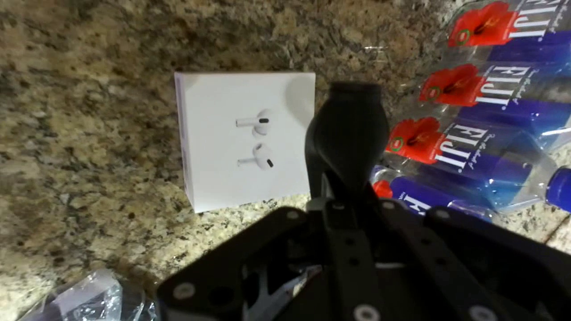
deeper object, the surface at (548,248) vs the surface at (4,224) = The surface at (4,224)
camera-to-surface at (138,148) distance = 25.7 cm
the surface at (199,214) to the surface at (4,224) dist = 13.6 cm
